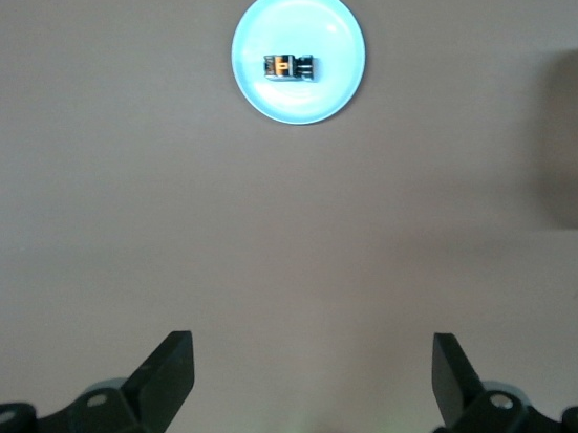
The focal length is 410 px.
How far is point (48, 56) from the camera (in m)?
0.598
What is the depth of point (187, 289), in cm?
64.9
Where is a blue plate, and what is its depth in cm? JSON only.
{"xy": [295, 19], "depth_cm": 56.7}
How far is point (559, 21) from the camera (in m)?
0.554
